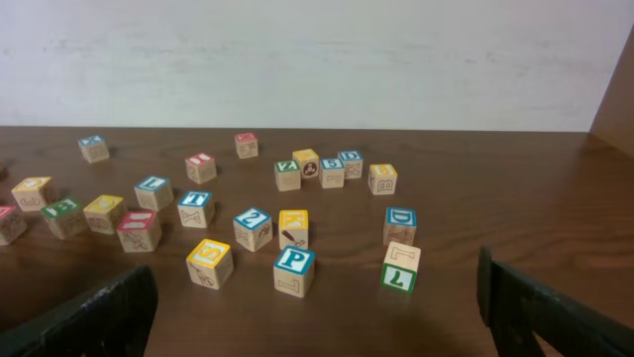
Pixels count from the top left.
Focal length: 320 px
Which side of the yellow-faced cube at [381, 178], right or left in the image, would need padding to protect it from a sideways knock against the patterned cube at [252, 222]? left
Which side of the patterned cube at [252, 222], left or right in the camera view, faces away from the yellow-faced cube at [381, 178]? left
